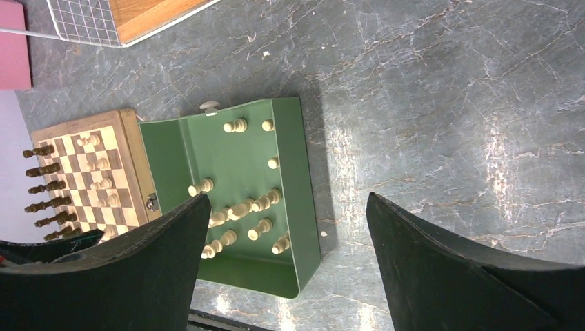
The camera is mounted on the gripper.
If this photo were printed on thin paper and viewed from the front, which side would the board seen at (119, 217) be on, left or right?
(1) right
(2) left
2

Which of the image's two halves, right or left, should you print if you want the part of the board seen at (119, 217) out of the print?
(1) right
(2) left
1

